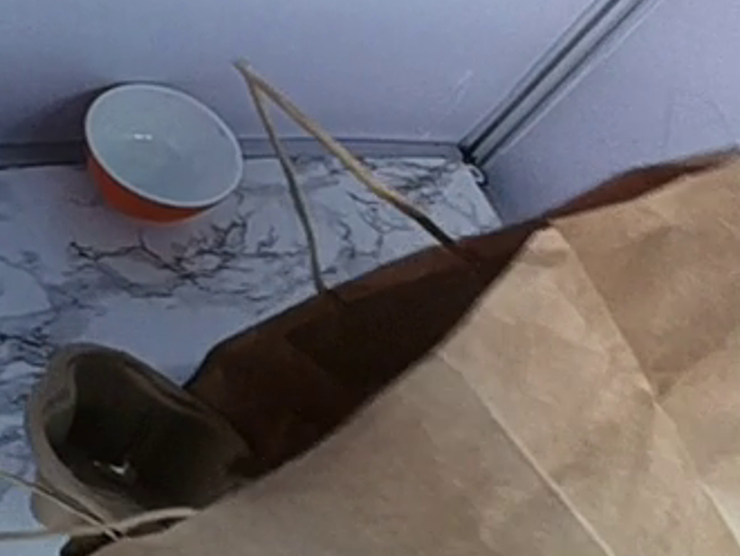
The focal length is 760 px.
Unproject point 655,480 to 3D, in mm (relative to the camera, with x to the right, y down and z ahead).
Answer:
(72, 49, 176)

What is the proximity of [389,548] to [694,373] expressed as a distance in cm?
9.0

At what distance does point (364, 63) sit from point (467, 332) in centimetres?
54.9

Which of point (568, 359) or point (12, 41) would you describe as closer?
point (568, 359)

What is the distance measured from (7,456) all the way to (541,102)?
65.3 centimetres

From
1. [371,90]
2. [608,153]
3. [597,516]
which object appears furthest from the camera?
[608,153]

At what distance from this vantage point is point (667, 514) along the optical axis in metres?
0.174

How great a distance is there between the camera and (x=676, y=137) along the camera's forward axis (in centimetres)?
71.9

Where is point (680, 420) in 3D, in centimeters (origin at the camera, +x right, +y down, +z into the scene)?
(8.5, 3.7, 19.2)

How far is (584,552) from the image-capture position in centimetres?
15.1

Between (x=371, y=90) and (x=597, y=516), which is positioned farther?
(x=371, y=90)

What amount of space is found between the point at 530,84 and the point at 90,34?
19.52 inches

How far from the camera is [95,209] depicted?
517 mm

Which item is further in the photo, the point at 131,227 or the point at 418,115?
the point at 418,115

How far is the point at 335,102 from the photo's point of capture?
69.0cm

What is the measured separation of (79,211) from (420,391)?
424 mm

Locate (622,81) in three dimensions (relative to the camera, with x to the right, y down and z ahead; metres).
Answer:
(0.268, -0.207, 0.755)

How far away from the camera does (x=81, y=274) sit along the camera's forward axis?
48.1 cm

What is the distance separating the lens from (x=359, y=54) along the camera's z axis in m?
0.647

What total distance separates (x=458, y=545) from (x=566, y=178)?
0.701 meters

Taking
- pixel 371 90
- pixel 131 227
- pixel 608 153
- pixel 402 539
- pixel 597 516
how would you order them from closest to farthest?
pixel 597 516 → pixel 402 539 → pixel 131 227 → pixel 371 90 → pixel 608 153

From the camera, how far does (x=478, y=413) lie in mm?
146

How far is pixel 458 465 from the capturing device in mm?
154
